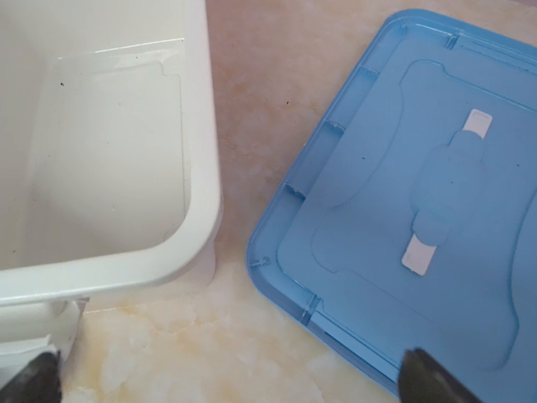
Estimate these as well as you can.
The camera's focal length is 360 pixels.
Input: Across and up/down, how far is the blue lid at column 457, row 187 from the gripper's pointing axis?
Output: Right by 0.203 m, down by 0.071 m.
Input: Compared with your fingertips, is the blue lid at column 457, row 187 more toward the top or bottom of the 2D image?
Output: Top.
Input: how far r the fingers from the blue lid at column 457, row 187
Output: 0.300 m.
